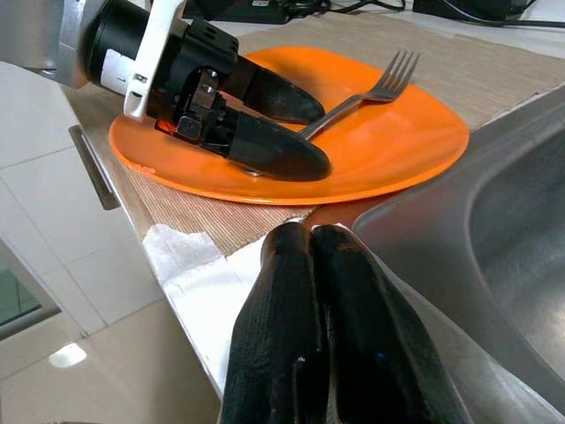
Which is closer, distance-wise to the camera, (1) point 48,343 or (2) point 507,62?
(2) point 507,62

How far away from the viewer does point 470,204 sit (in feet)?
0.654

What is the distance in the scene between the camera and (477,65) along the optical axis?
351mm

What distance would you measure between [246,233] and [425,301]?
0.301 ft

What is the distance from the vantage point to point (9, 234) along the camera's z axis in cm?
77.8

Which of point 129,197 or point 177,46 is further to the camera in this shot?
point 129,197

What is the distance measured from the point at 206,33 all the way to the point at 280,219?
0.368 ft

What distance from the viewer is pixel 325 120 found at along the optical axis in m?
0.252

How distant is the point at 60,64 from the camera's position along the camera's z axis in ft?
0.603

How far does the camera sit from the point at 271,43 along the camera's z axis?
1.443 feet

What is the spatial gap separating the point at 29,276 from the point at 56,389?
29.7 cm

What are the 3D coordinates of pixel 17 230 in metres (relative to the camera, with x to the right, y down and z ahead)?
(-0.583, 0.050, 0.780)

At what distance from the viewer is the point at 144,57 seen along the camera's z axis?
0.577 feet

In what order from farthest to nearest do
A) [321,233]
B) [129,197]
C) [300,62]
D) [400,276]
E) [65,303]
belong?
[65,303], [300,62], [129,197], [400,276], [321,233]

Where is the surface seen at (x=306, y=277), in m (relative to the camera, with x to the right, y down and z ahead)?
(0.006, 0.014, 0.071)

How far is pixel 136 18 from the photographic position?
0.182 metres

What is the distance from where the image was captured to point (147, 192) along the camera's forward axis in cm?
21.5

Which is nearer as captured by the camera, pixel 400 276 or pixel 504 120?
pixel 400 276

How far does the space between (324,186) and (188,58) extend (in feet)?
0.334

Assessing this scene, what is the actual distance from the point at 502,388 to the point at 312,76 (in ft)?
0.916

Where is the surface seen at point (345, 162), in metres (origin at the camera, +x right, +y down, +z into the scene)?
(0.043, -0.030, 0.228)

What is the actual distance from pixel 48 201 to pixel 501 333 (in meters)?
0.877

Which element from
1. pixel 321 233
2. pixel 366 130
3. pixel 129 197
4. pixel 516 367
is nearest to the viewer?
pixel 321 233
